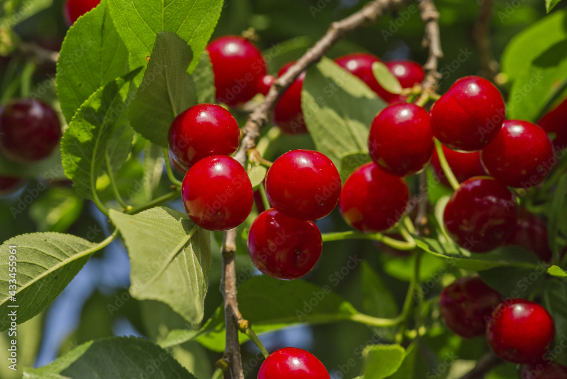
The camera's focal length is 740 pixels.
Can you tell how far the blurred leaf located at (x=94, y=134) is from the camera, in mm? That's 195 mm.
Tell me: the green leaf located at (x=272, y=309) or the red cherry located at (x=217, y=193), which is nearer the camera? Going with the red cherry.
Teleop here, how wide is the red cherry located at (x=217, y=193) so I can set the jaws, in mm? About 18 mm, judging by the image.
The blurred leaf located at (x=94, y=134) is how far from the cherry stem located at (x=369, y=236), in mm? Straight line: 91 mm.
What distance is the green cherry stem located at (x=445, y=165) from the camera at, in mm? Maybe 226 mm.
